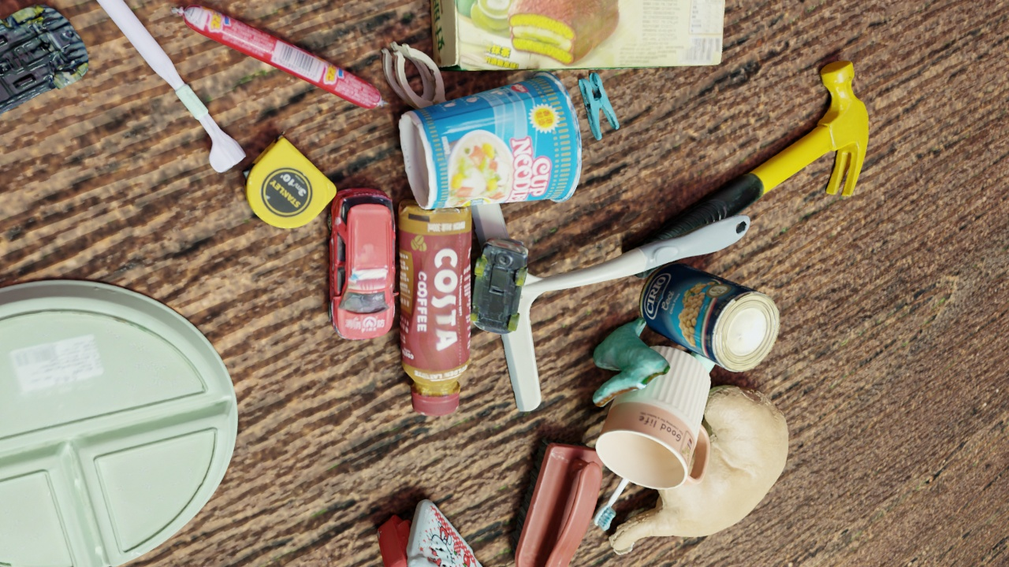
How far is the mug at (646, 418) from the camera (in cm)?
67.4
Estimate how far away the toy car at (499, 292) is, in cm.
60.1
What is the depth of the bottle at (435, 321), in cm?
58.4
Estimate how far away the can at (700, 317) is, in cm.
67.1
